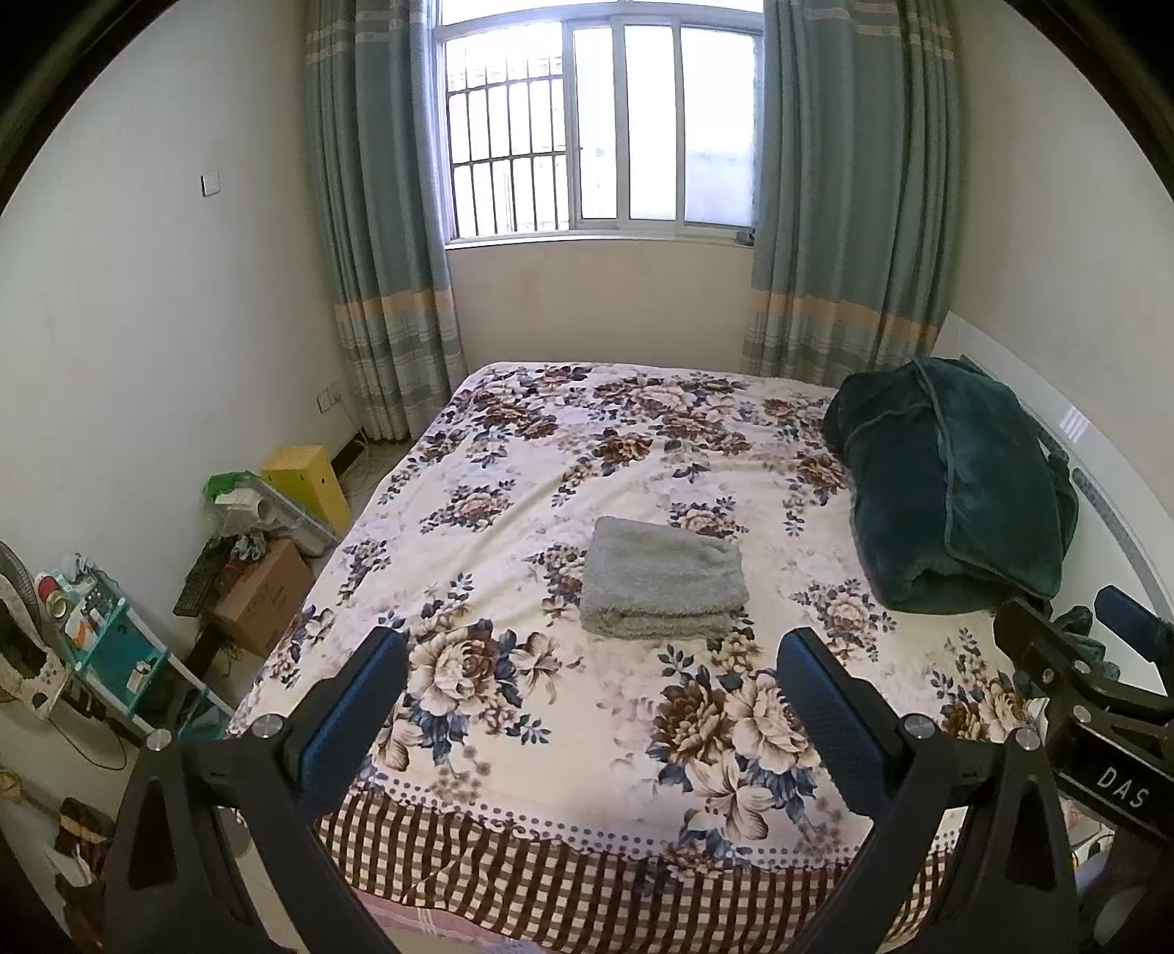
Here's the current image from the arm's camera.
width (the grey fleecy pants) = 0.31 meters
lens-to-yellow bin distance = 1.52 meters
the floral bedspread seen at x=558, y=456 camera range = 1.24 meters
